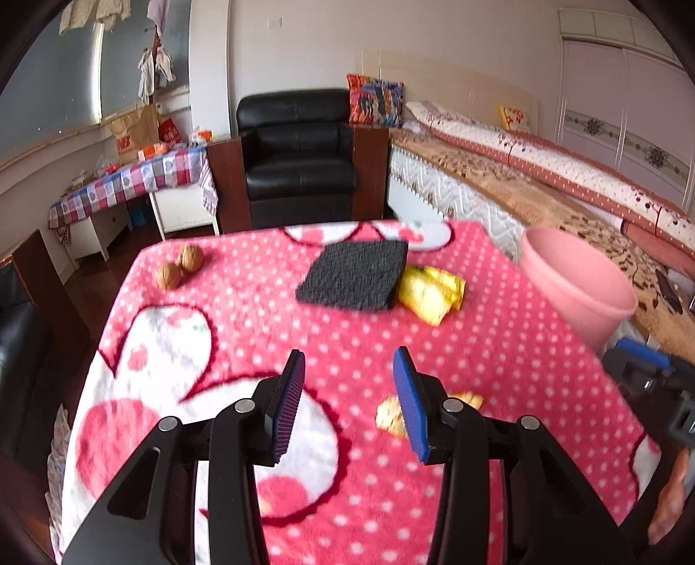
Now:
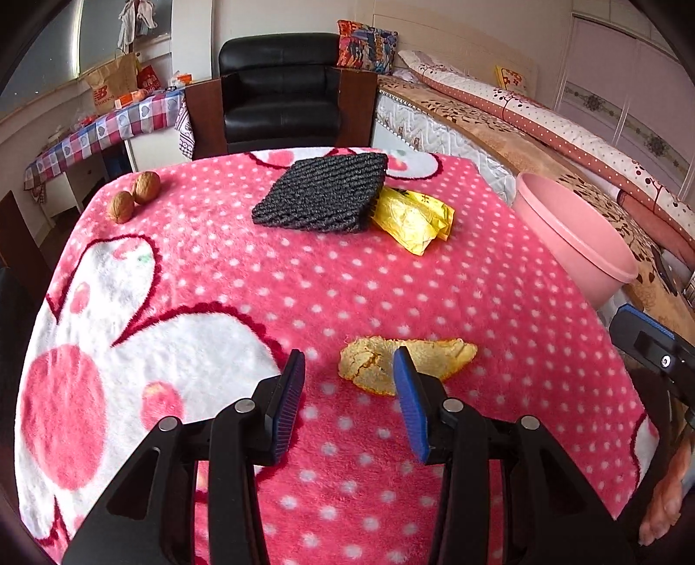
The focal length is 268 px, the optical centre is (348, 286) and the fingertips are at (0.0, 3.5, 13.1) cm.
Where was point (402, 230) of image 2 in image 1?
[422, 306]
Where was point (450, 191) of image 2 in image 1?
[462, 259]
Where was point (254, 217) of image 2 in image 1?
[297, 296]
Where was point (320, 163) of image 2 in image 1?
[351, 249]
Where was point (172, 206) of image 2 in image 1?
[218, 279]
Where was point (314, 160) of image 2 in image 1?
[345, 244]
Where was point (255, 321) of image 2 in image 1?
[307, 386]
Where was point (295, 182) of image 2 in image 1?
[330, 266]
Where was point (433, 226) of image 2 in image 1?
[447, 299]
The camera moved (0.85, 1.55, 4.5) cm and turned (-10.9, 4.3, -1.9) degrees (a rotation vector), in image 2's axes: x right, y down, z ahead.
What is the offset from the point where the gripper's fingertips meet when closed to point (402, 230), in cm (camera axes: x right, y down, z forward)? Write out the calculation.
Same point in image 1: (422, 306)
Lens distortion: small
Corrected for the turn = (422, 306) rotated by (10.9, -4.3, 1.9) degrees = (401, 257)
Parallax in y = 257 - 230 = 27 px
Pixels from centre = 257 - 286 = -29 px
Depth = (focal length * move down - pixels from centre * move ahead) / parallax = (268 * 1.55 - (-29) * 4.5) / 27 = (415.4 - (-130.5)) / 27 = 545.9 / 27 = 20.2 cm
Right of the camera ≈ 4.2 cm
Down from the camera ≈ -4.3 cm
Offset = (right, down, depth) - fingertips = (4.2, -4.3, 20.2) - (0.0, 3.5, 13.1) = (4.2, -7.8, 7.1) cm
Between the fingers? no
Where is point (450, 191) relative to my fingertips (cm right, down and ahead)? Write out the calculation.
Same point in image 1: (462, 259)
Lens distortion: too large to triangulate
Estimated depth ≈ 27.7 cm
Right of the camera ≈ 11.6 cm
Down from the camera ≈ -10.8 cm
Offset = (right, down, depth) - fingertips = (11.6, -10.8, 27.7) - (0.0, 3.5, 13.1) = (11.6, -14.3, 14.6) cm
Between the fingers? no
